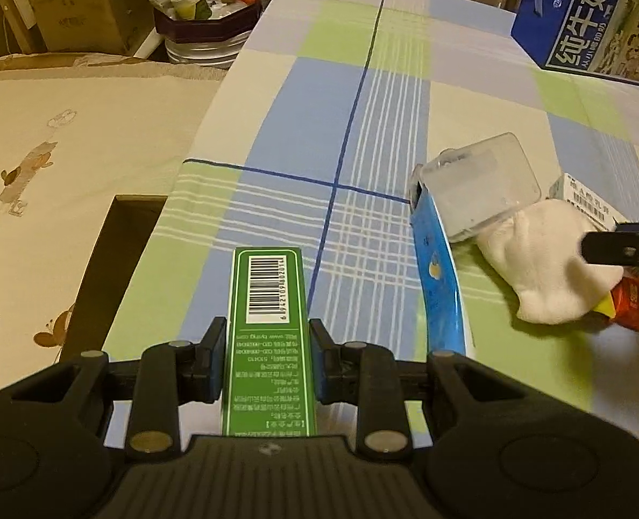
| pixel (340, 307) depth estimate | 10.3 in |
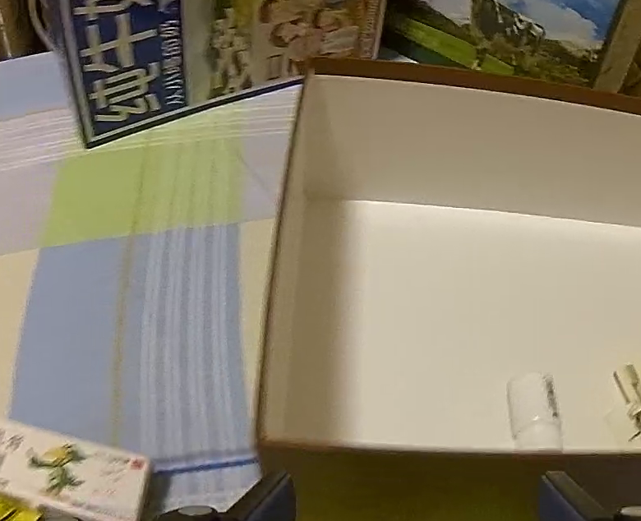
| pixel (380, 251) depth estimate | 16.2 in |
